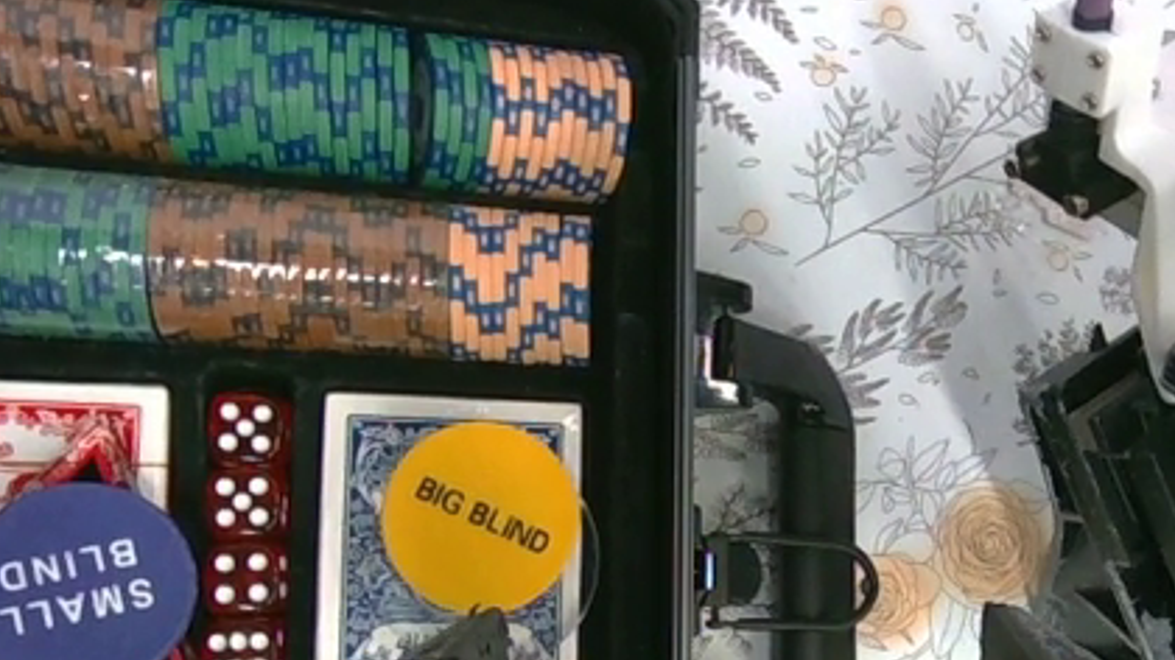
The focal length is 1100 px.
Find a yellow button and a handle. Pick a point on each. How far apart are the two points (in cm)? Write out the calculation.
Yellow button: at (479, 504), depth ≈ 27.1 cm
Handle: at (748, 364), depth ≈ 29.5 cm
Difference across the image ≈ 7.6 cm
Depth difference = 29.5 − 27.1 = 2.4 cm
Distance = √(difference across the image² + depth difference²) = √(7.6² + 2.4²) = 8.0 cm
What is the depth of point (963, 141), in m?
0.364
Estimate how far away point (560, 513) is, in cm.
27.7
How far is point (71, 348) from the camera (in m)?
0.261
